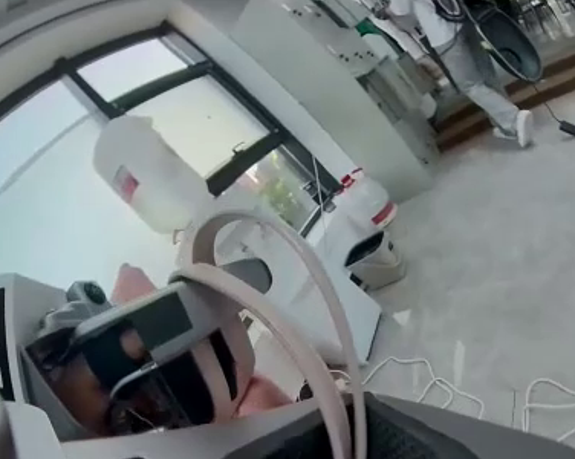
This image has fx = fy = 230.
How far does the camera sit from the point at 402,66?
157.1cm.

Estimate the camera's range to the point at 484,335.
50.9cm.

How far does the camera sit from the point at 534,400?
25.3cm.

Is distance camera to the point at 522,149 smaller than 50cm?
No.

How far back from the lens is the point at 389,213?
133.0cm.

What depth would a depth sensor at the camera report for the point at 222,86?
190.9cm.

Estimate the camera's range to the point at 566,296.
34.2cm.

